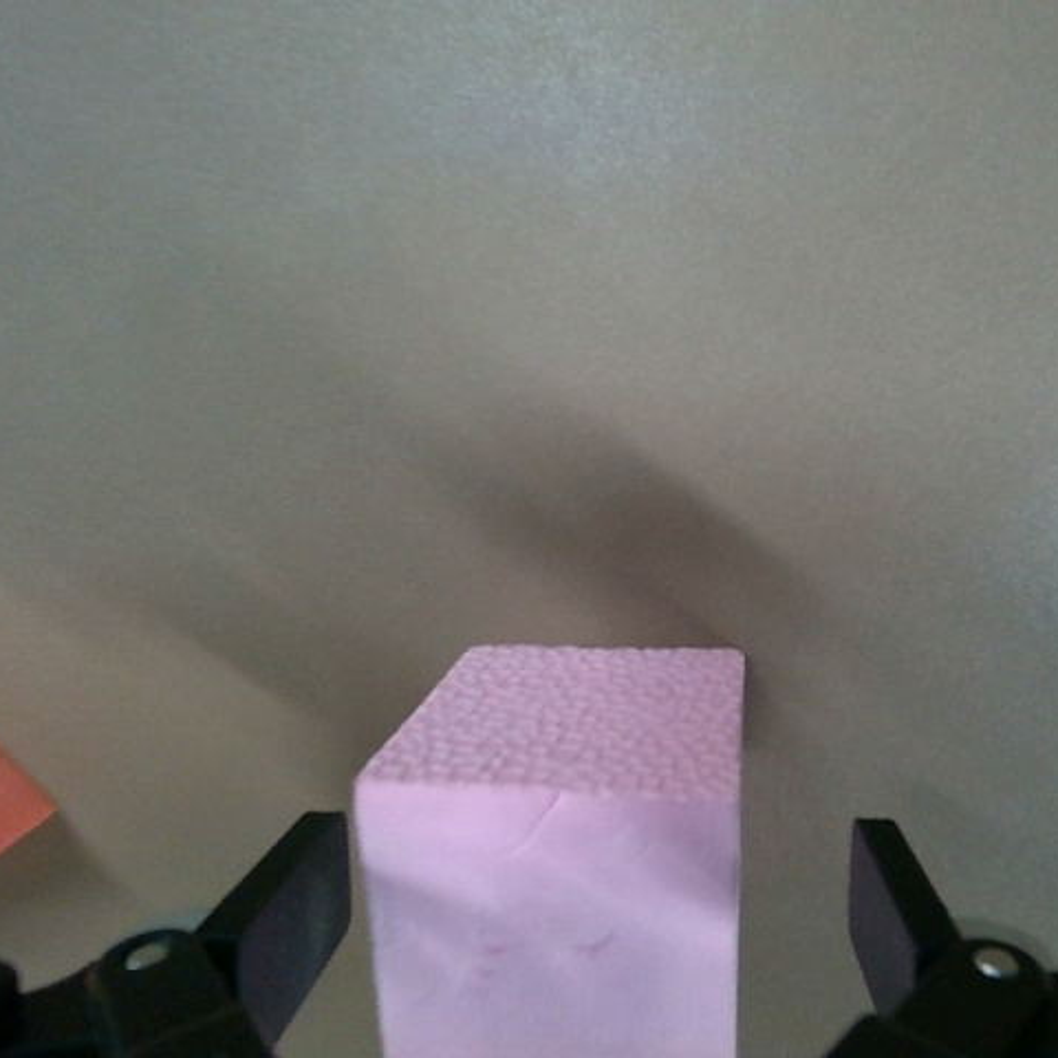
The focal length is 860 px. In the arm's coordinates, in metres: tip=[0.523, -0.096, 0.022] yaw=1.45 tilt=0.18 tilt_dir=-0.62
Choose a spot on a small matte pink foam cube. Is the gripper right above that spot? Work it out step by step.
Small matte pink foam cube: at (547, 816)
Spot straight below the gripper: (601, 861)
Offset right in the picture ≈ -0.003 m
Offset up in the picture ≈ 0.029 m
Picture right, in the arm's axes = (cos(yaw), sin(yaw)) = (cos(1.45), sin(1.45)) = (0.121, 0.993)
Picture up, in the arm's axes = (-sin(yaw), cos(yaw)) = (-0.993, 0.121)
Move = offset right × picture right + offset up × picture up = -0.003 × (0.121, 0.993) + 0.029 × (-0.993, 0.121) = (-0.029, 0.001) m
Goal = tip + move = (0.523, -0.096) + (-0.029, 0.001) = (0.494, -0.095) m
Distance to move = √((-0.029)² + 0.001²) = 0.029 m
Lined up (within 0.02 m)? 0.029 ≥ 0.02, so no
